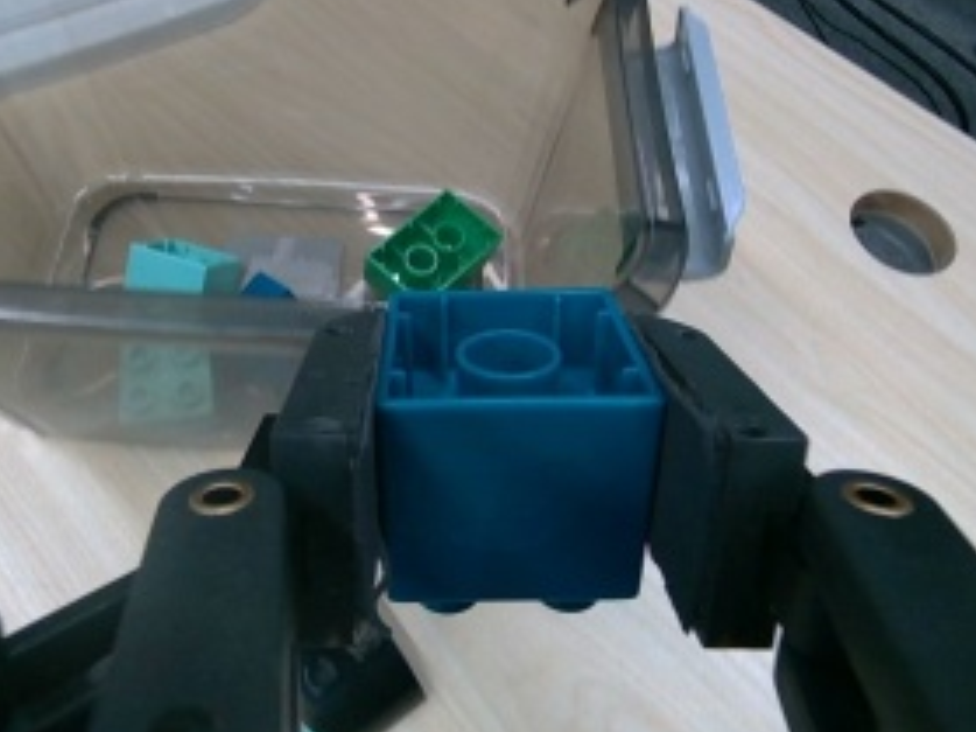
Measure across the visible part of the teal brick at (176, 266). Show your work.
Actual span: about 4.2 cm
Edges: (127, 266), (239, 266)
Span in pixels = 239 - 127 = 112 px
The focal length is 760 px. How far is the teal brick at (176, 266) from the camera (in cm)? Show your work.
Distance = focal length * actual span / span in pixels = 760 * 4.2 / 112 = 28.5 cm
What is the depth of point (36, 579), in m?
0.258
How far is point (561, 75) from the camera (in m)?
0.273
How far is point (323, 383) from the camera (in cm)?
8.4
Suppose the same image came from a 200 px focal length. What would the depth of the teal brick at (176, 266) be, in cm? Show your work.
Distance = focal length * actual span / span in pixels = 200 * 4.2 / 112 = 7.5 cm
